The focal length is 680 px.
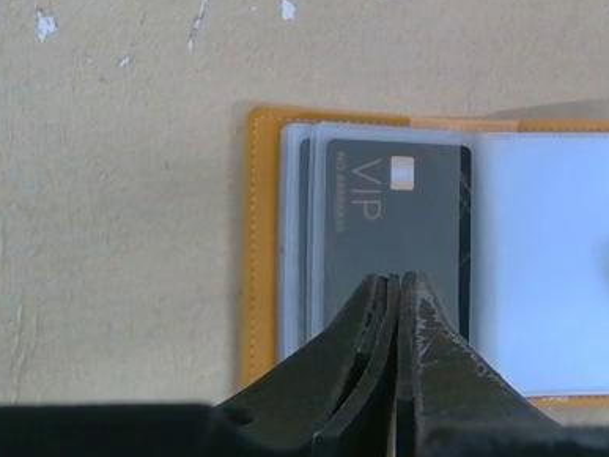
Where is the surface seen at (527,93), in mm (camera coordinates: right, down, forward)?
(86, -52, 248)

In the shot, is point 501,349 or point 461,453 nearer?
point 461,453

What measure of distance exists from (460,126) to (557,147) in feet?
0.119

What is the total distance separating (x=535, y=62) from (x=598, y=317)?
0.326 feet

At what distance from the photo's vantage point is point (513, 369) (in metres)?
0.233

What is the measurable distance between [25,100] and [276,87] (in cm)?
7.1

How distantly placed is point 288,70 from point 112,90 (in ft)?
0.176

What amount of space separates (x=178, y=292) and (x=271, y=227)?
0.111 ft

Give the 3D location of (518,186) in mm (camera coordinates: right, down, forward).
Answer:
(75, -14, 230)

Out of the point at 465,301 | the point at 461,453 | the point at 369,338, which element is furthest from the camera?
the point at 465,301

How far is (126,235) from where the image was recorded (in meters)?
0.215

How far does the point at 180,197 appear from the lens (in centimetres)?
21.8

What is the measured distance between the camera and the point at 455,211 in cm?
22.6

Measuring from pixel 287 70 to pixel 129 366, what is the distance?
0.338 ft

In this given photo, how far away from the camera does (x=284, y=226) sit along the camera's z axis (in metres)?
0.215

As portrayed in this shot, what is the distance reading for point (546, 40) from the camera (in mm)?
248

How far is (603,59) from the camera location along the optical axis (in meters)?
0.256

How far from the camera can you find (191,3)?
21.5cm

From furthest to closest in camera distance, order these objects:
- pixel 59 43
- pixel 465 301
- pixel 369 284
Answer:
pixel 465 301, pixel 59 43, pixel 369 284

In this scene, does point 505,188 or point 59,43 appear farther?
point 505,188

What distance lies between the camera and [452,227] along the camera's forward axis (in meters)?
0.226

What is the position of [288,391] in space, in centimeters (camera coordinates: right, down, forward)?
(-0.1, 1.9, 8.4)

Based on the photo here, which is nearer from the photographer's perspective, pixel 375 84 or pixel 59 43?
pixel 59 43
